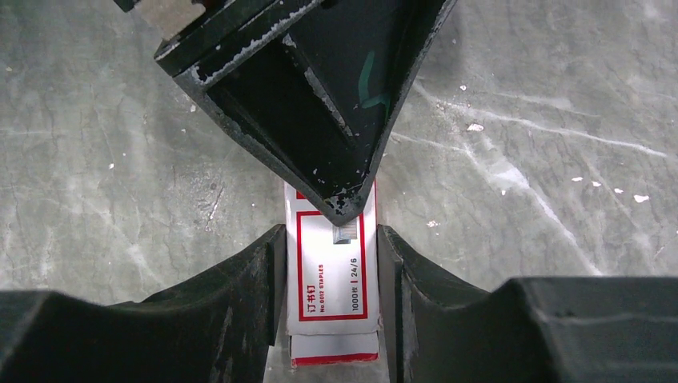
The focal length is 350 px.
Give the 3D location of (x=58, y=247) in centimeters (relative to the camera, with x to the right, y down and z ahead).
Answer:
(-12.4, 2.5, 15.5)

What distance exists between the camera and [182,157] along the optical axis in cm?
15.8

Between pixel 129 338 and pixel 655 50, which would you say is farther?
pixel 655 50

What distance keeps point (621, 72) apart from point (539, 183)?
6.9 cm

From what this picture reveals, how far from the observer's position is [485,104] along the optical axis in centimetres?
16.0

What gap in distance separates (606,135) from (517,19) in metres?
0.069

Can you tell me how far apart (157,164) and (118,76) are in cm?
4.6

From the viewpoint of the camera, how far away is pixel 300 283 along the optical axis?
0.137 meters

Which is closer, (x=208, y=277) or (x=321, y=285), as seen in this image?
(x=208, y=277)

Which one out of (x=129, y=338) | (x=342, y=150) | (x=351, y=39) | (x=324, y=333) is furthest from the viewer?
(x=324, y=333)

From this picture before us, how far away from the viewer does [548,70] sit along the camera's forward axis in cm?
16.1

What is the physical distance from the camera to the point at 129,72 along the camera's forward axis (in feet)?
0.533

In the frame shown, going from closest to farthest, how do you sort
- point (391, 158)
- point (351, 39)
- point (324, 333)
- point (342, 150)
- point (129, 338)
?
point (129, 338), point (351, 39), point (342, 150), point (324, 333), point (391, 158)

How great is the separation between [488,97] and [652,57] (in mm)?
83

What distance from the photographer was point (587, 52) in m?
0.162

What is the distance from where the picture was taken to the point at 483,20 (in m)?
0.164

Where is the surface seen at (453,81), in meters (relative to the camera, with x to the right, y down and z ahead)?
(0.054, -0.052, 0.161)

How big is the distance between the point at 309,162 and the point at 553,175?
0.390 feet

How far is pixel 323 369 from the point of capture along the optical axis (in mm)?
149

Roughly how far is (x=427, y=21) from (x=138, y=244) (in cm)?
14.6

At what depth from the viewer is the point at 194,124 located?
16.0cm

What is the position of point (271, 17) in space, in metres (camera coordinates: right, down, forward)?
(-0.013, -0.034, 0.067)
